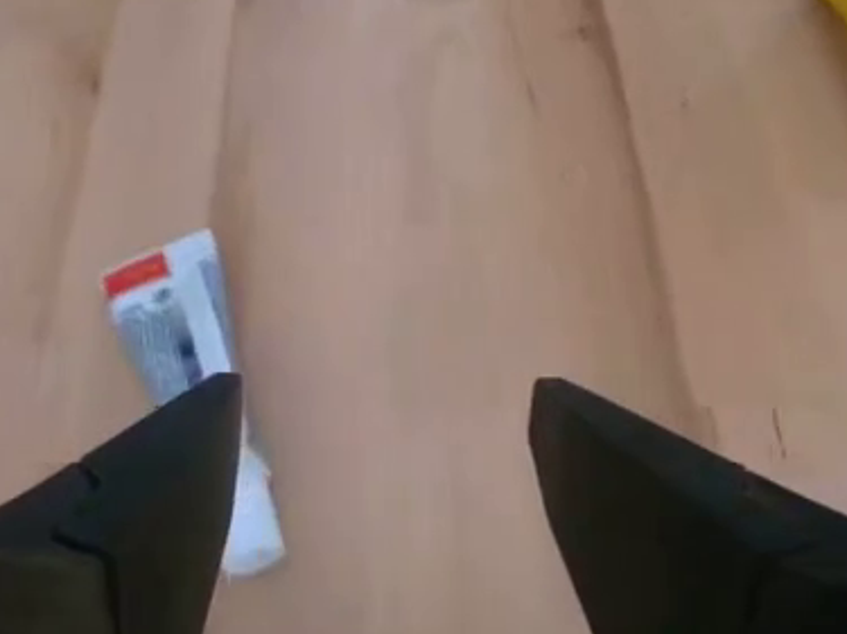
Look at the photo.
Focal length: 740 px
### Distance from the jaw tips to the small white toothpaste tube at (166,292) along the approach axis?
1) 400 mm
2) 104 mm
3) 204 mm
2

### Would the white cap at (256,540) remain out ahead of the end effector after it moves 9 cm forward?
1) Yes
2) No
2

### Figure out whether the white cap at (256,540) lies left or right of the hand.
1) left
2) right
1

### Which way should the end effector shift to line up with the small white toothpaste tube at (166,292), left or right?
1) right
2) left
2

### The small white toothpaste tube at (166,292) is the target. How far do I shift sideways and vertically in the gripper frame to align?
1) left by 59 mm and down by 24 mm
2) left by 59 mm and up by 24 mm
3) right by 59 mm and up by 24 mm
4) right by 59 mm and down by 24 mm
1

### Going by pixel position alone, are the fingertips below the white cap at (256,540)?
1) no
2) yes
1

